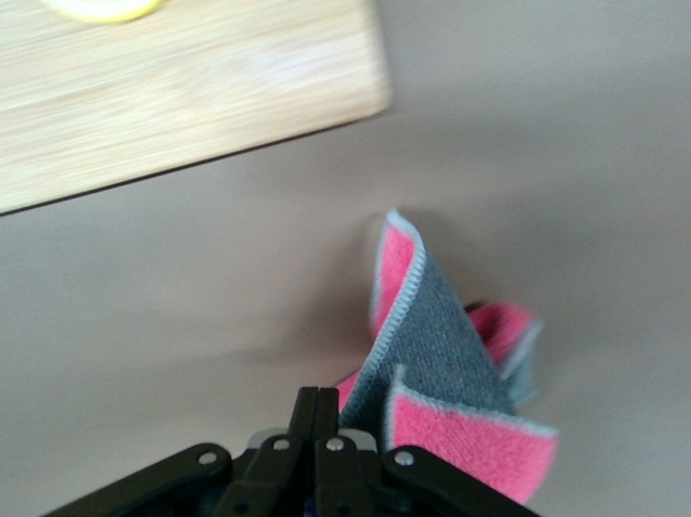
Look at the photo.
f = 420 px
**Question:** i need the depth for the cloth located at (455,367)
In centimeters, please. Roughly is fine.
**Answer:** 17 cm

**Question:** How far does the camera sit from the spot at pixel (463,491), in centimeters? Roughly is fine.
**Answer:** 10 cm

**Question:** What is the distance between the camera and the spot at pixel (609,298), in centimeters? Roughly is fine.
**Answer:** 22 cm

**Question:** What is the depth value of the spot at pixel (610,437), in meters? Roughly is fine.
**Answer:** 0.25 m

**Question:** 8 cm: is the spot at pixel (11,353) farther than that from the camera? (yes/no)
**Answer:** Yes

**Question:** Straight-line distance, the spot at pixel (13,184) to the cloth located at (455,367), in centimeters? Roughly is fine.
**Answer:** 19 cm

